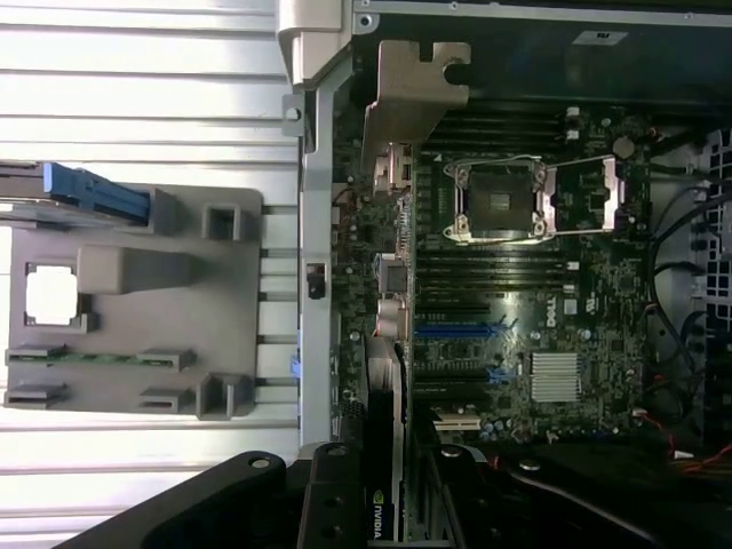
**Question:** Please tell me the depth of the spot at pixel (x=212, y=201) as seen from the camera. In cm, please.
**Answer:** 40.7

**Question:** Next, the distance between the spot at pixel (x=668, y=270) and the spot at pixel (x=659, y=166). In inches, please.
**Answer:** 3.9

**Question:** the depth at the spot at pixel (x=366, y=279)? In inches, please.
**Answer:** 15.8

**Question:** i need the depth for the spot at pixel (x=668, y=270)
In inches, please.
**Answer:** 16.8

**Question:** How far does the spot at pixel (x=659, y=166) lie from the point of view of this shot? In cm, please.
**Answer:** 41.8

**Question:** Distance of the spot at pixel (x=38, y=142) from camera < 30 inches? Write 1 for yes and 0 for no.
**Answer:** 1

